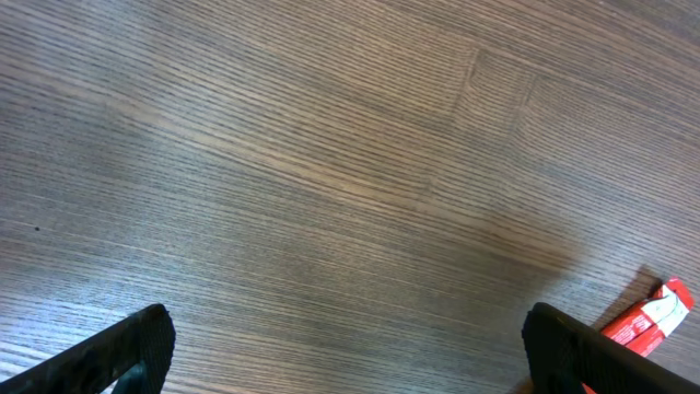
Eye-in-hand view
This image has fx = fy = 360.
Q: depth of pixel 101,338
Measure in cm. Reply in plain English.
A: Pixel 101,338 has a depth from the camera of 7.2 cm.
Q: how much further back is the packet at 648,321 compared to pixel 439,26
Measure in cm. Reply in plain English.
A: The distance from the camera to the packet at 648,321 exceeds that to pixel 439,26 by 3.4 cm.
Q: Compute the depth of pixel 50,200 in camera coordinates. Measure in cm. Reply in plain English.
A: The depth of pixel 50,200 is 16.9 cm.
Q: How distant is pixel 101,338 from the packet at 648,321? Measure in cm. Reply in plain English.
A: Pixel 101,338 lies at a distance from the packet at 648,321 of about 28.4 cm.
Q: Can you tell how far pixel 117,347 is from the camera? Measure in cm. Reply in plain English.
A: The depth at pixel 117,347 is 7.4 cm.
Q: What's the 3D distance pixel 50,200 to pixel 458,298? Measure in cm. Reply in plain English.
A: Going straight from pixel 50,200 to pixel 458,298 covers 21.9 cm.
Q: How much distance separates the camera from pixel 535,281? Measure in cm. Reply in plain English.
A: The range from the camera to pixel 535,281 is 21.5 cm.
